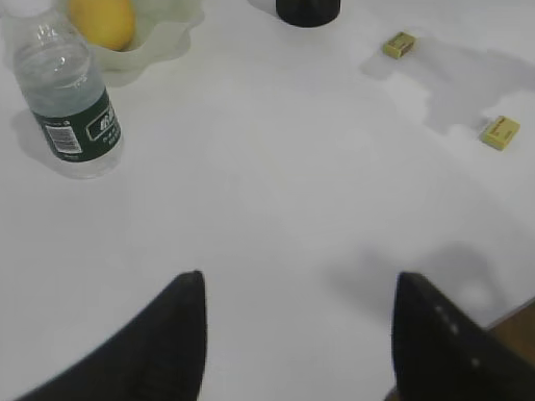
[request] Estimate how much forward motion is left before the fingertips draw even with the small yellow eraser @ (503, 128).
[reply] 36.1 centimeters
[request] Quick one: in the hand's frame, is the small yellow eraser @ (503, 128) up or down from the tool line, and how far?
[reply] 5.8 centimeters down
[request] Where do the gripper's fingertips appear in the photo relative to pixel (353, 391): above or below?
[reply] above
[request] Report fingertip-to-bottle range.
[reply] 32.6 centimeters
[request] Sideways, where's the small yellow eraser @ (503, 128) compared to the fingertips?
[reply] 19.4 centimeters right
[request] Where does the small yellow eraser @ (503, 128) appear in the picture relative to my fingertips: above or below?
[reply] above
